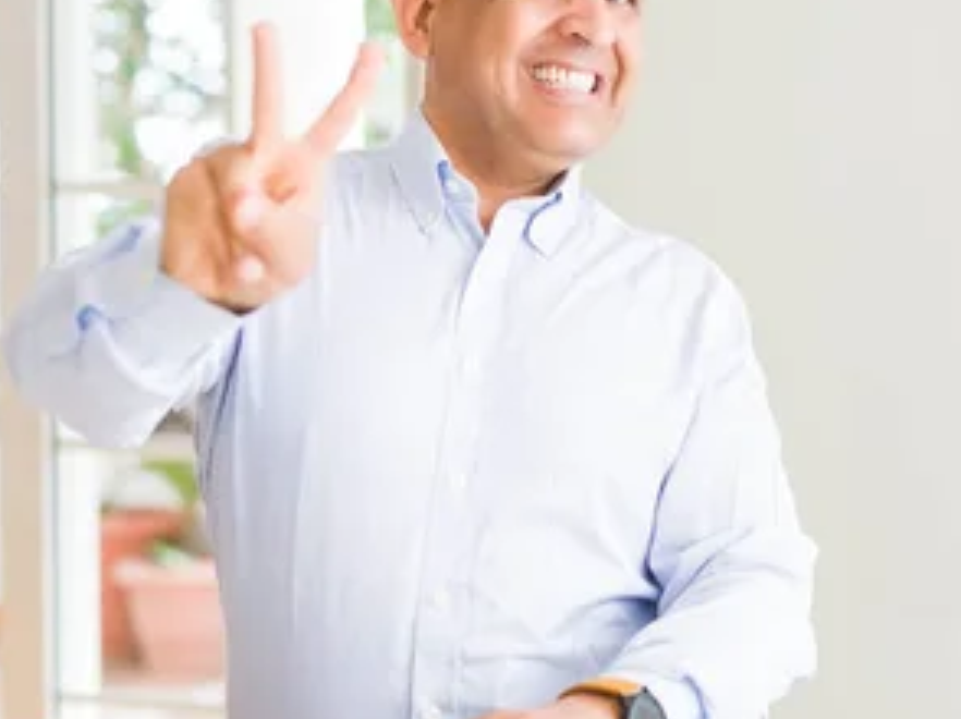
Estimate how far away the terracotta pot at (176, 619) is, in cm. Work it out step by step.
Edge pixels: (172, 561), (172, 680)
Real size ≈ 31.2 cm
Size in the image = 680 - 561 = 119 px
Focal length ≈ 2240 px
Distance = focal length · real size / size in the image = 2240 · 31.2 / 119 = 587.3 cm
